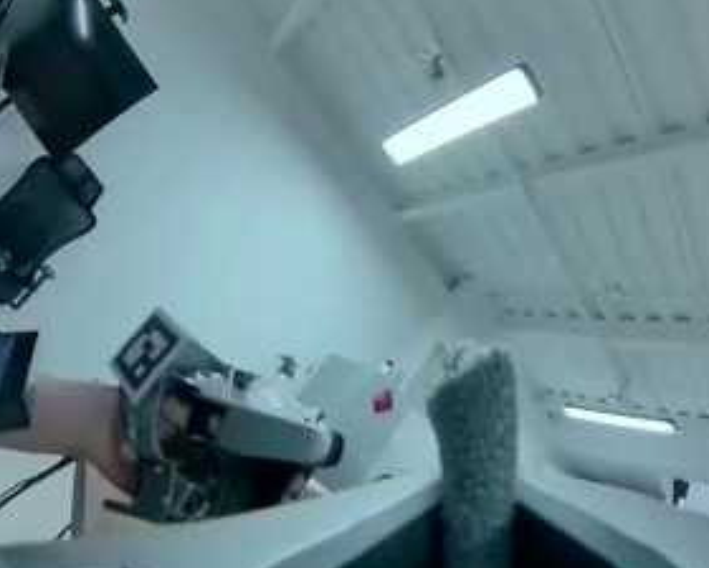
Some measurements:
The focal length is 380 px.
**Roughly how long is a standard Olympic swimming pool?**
50 metres

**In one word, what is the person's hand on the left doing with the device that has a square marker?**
Holding

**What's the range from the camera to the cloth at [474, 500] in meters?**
about 0.08 meters

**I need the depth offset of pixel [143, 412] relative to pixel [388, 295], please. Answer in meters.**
about -3.17 meters

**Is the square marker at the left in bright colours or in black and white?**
The square marker is black and white.

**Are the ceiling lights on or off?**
Switched on

